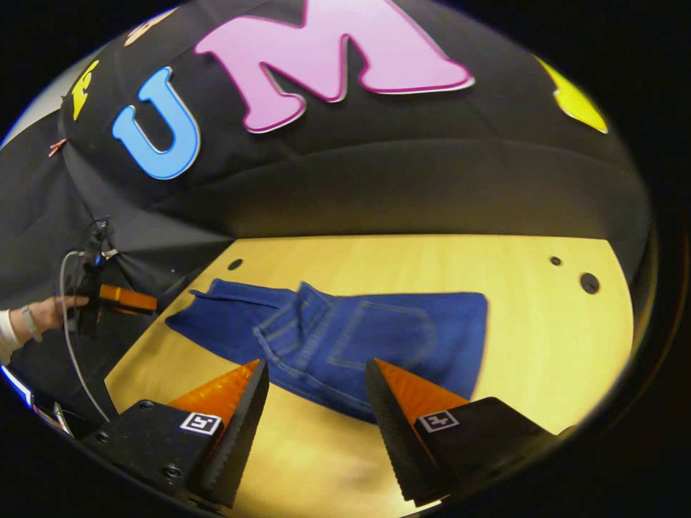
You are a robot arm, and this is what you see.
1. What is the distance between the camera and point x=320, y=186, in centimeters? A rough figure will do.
About 44 cm from the camera.
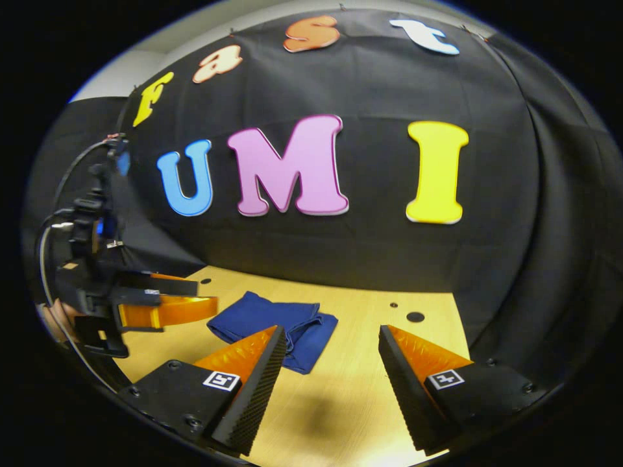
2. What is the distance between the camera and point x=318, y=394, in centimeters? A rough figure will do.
About 30 cm from the camera.
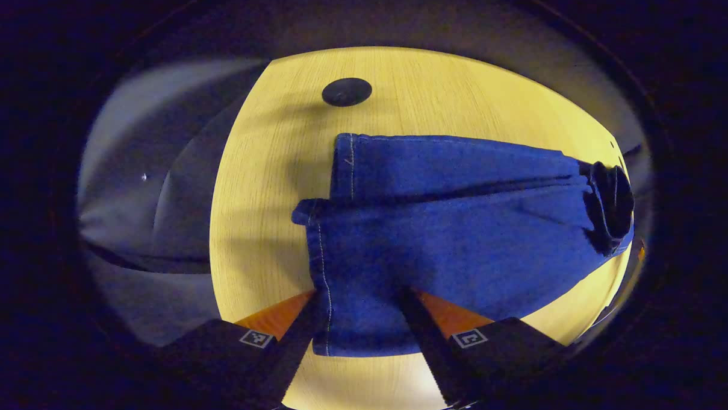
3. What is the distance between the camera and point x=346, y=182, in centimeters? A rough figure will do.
About 14 cm from the camera.
